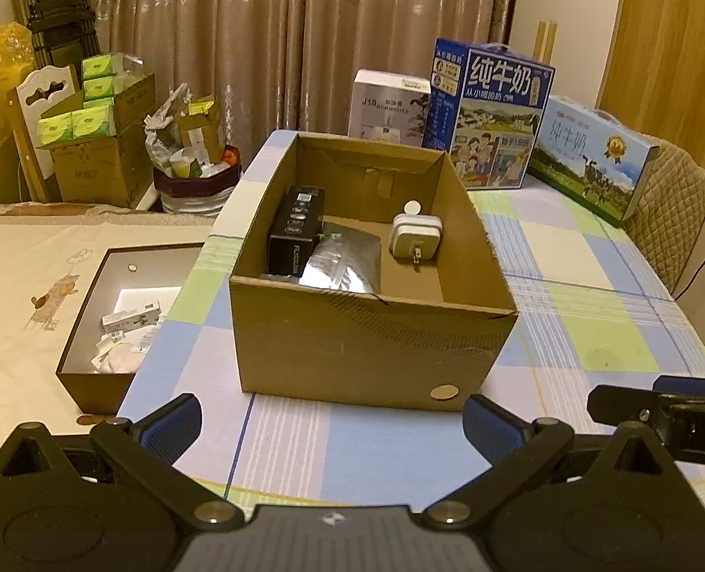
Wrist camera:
Less than 50 cm from the camera: is that where point column 464, row 308 is?
Yep

Calculate the distance from point column 73, row 426 to point column 167, row 373. A rough figure will do.
About 37 cm

what depth is point column 167, row 373 at
A rough figure will do.
About 35 cm

What depth does the camera see point column 205, row 278 at? A rough figure will do.
About 46 cm

Tell me the distance between the camera and point column 73, row 426. A rough figure will do.
About 52 cm

